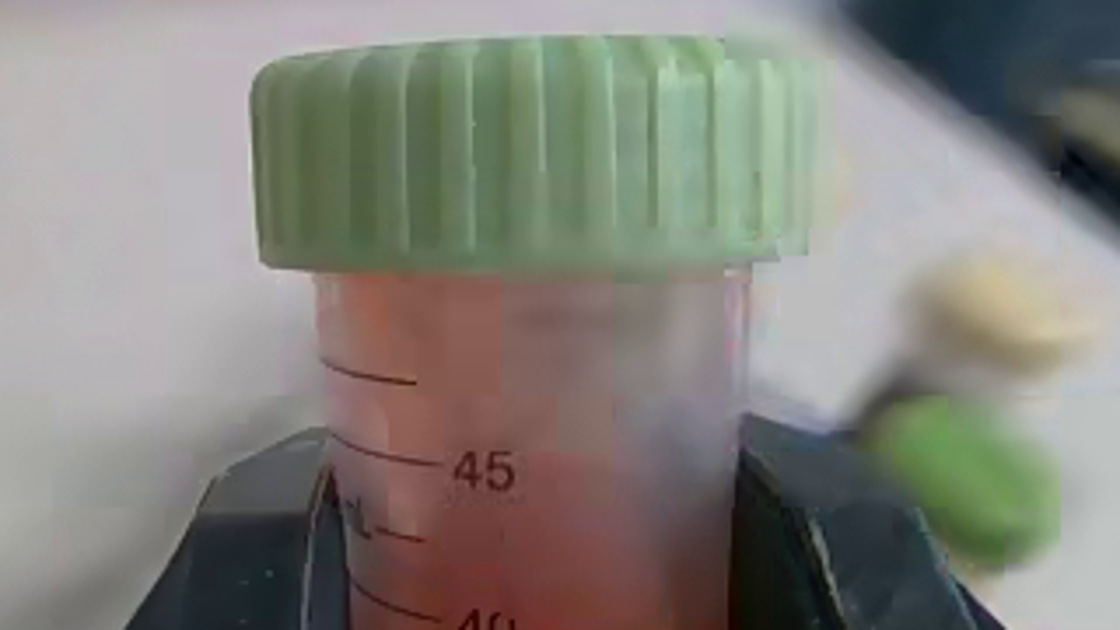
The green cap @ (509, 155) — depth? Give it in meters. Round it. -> 0.07 meters
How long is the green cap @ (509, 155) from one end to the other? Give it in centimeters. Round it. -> 3 centimeters
